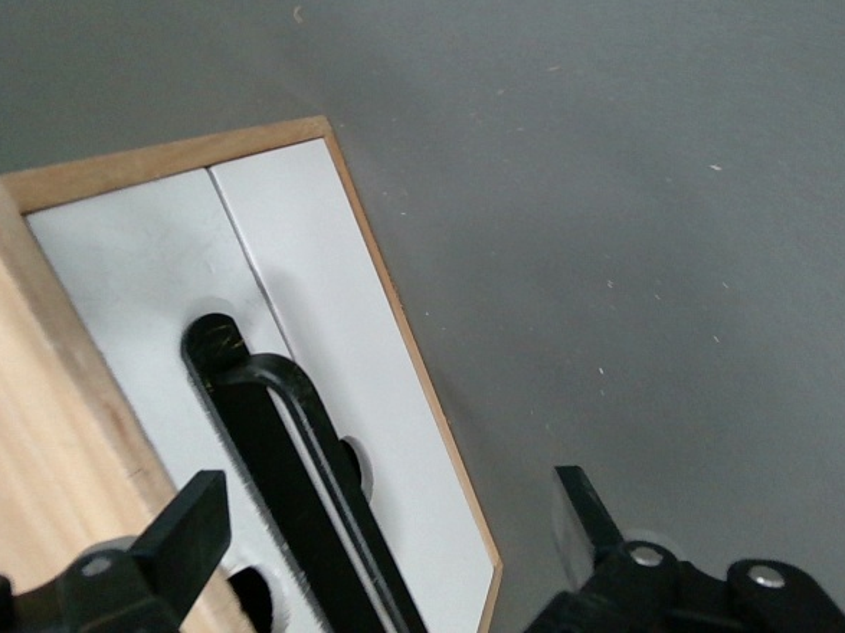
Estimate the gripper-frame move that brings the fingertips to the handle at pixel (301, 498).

0.040 metres to the left; 0.025 metres down; 0.056 metres forward

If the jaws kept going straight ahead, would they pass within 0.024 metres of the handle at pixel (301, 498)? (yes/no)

No

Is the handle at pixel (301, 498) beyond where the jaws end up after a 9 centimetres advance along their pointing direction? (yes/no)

No

